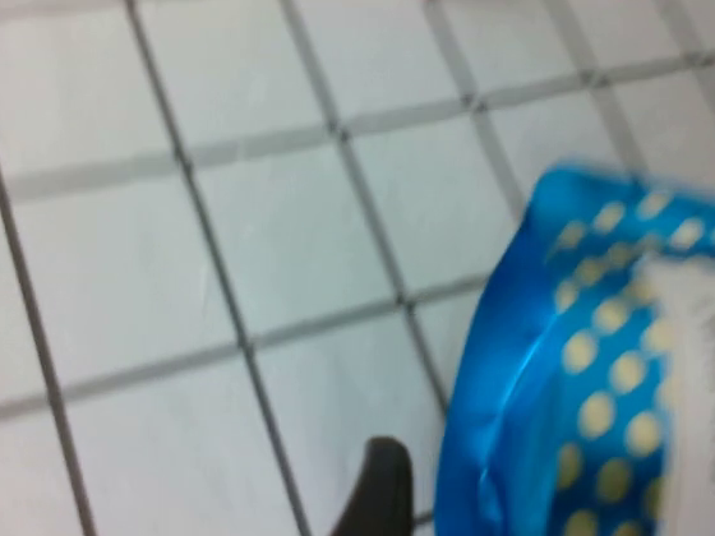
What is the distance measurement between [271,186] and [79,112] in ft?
0.152

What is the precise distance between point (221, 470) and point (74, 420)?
0.031 metres

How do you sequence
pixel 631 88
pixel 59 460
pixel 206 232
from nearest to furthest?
pixel 59 460 → pixel 206 232 → pixel 631 88

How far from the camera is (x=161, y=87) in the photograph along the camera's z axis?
18.6 centimetres

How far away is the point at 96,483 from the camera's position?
0.500 ft

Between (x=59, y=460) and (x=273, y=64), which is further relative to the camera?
(x=273, y=64)

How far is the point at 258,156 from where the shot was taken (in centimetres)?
18.8

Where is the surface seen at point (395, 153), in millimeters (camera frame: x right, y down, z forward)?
(10, -29, 199)

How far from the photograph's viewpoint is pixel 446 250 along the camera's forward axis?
19.4cm

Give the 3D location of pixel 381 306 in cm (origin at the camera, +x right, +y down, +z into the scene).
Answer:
(0.6, 0.9, 18.3)

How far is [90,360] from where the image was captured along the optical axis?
6.29 inches

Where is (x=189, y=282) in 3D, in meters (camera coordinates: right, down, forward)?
(-0.037, 0.003, 0.172)

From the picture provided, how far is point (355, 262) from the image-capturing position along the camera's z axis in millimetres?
186

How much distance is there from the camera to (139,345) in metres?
0.164

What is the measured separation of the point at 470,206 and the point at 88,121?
95mm

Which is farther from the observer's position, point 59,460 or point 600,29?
point 600,29

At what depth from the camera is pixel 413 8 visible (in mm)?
217

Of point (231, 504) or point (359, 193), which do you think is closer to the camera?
point (231, 504)

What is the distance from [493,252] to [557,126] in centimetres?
4.5

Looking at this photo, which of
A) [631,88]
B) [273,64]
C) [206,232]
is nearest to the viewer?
[206,232]

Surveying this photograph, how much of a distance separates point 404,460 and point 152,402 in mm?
75

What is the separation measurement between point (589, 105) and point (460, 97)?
0.040 metres

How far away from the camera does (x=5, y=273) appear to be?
0.161 meters
